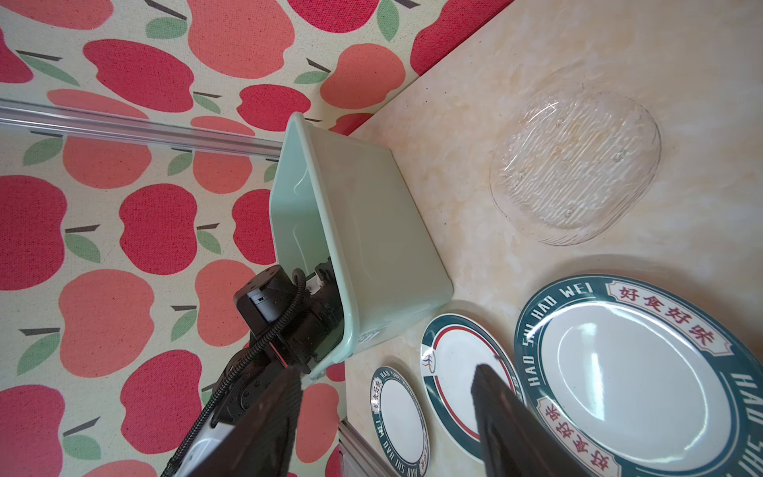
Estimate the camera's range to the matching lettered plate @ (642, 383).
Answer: 232 millimetres
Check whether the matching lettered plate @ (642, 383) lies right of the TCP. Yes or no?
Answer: yes
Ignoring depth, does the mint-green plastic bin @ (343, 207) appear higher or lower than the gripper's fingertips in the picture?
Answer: higher
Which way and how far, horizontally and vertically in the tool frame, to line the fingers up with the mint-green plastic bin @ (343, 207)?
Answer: left by 54 millimetres, down by 54 millimetres
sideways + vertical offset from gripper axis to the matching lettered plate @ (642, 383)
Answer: right by 226 millimetres, down by 131 millimetres
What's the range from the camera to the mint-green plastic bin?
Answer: 366 millimetres
